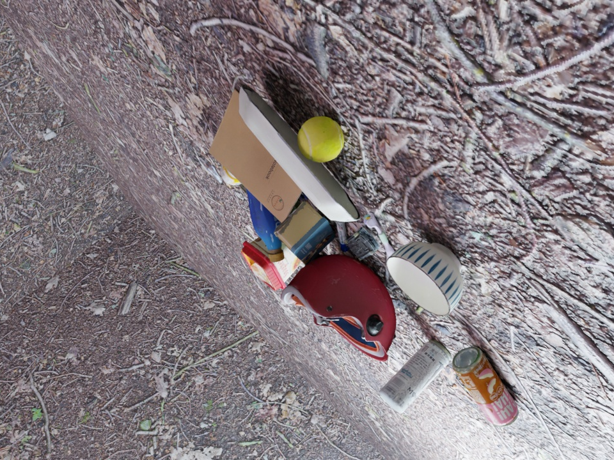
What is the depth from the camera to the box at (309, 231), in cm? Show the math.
Opposite edges: (288, 216), (323, 248)
Real span across the view ~ 8.9 cm
Span in the image = sqrt((323 - 288)**2 + (248 - 216)**2) = 47 px
Focal length ~ 590 px
Depth = focal length * real span / span in the image = 590 * 8.9 / 47 = 111.7 cm
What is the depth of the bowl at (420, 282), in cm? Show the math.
Opposite edges: (386, 265), (461, 265)
Real span across the view ~ 10.8 cm
Span in the image = 461 - 386 = 75 px
Depth = focal length * real span / span in the image = 590 * 10.8 / 75 = 85.0 cm
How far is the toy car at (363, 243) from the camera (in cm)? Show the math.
Opposite edges: (350, 252), (373, 233)
Real span across the view ~ 5.2 cm
Span in the image = sqrt((373 - 350)**2 + (252 - 233)**2) = 30 px
Depth = focal length * real span / span in the image = 590 * 5.2 / 30 = 102.3 cm
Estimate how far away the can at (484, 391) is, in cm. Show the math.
Opposite edges: (460, 350), (509, 424)
Real span across the view ~ 15.3 cm
Span in the image = sqrt((509 - 460)**2 + (424 - 350)**2) = 89 px
Depth = focal length * real span / span in the image = 590 * 15.3 / 89 = 101.4 cm
